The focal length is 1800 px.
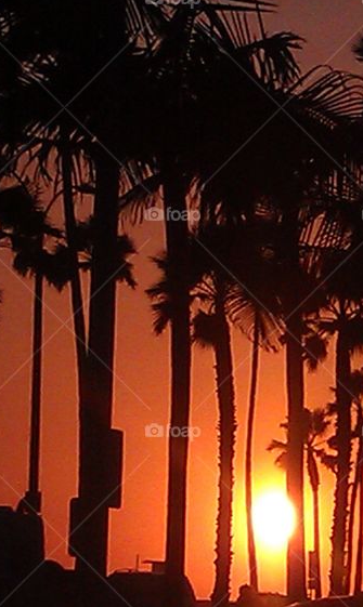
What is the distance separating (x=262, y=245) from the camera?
32.3 m

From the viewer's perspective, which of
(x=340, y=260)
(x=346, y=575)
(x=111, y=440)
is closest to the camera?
(x=111, y=440)

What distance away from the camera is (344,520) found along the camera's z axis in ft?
199

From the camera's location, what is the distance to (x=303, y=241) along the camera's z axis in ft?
95.6

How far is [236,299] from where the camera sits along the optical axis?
1834 inches

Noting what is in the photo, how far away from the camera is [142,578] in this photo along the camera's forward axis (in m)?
38.0

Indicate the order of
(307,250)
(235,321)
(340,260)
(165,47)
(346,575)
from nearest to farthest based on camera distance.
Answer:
(165,47), (307,250), (340,260), (235,321), (346,575)

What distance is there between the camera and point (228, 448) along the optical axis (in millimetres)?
62226

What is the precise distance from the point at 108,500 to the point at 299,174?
18.1 feet

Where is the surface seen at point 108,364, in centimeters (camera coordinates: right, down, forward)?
(-62, 52, 1540)

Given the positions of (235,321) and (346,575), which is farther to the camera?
(346,575)

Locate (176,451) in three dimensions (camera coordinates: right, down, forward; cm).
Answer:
(-6, 162, 1962)

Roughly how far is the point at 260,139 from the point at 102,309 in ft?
14.8

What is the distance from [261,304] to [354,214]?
10450mm

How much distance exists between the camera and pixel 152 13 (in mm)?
17249

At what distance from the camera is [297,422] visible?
41.9m

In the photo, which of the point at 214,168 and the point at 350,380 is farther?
the point at 350,380

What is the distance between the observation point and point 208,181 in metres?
19.7

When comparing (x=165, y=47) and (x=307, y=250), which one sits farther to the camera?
(x=307, y=250)

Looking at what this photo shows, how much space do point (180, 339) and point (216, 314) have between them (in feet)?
112

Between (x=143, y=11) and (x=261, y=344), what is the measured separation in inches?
1214

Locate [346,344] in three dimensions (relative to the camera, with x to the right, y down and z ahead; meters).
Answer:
(5.31, 1.32, 58.00)

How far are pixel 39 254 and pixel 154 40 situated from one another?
30659 millimetres
